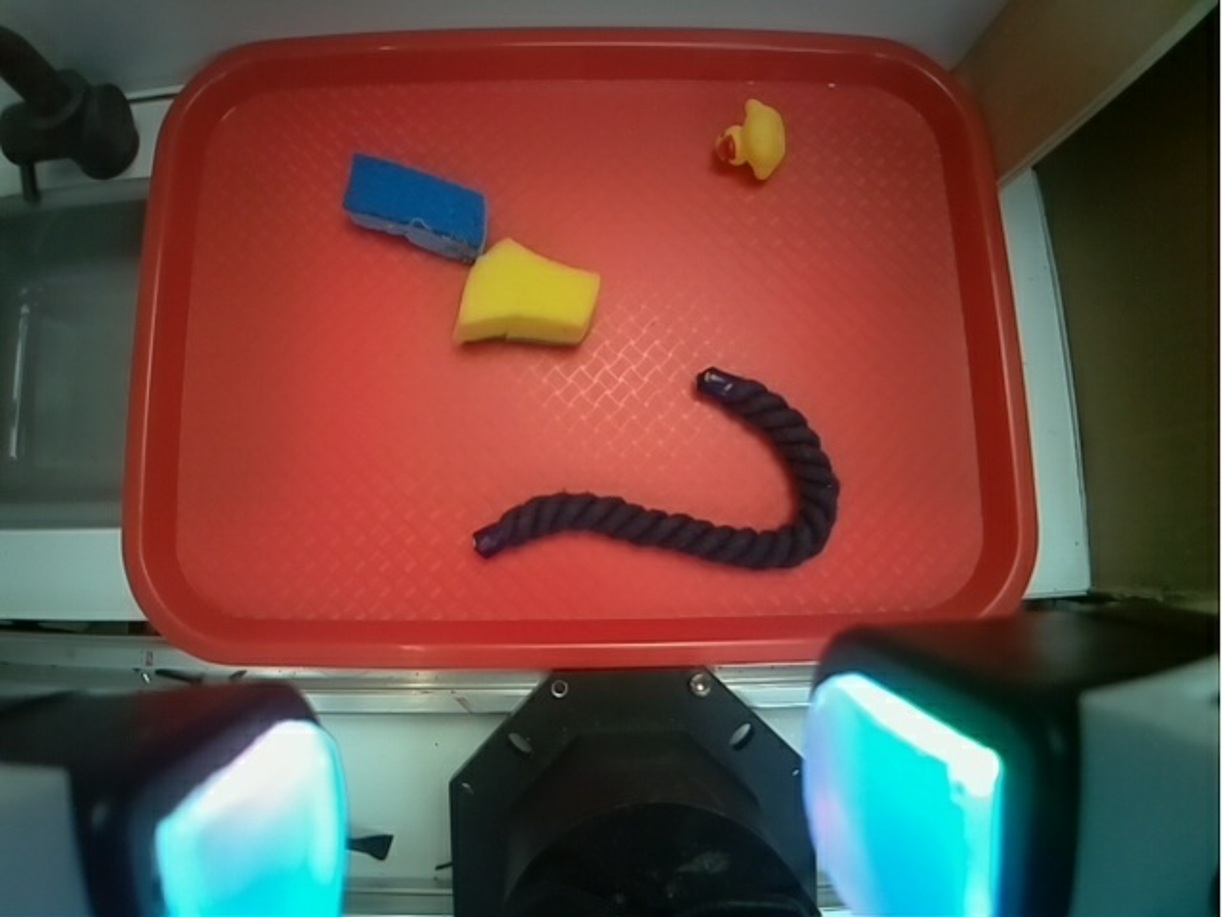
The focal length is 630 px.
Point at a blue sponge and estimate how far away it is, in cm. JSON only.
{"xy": [413, 205], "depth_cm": 27.3}
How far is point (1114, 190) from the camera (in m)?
0.26
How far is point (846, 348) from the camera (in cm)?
29.0
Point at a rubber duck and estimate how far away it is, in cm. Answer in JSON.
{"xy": [755, 140], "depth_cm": 28.0}
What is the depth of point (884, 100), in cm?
30.3
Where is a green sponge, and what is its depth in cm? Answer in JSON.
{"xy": [526, 298], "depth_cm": 25.8}
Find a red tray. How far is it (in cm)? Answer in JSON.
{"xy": [230, 495], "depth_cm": 28.5}
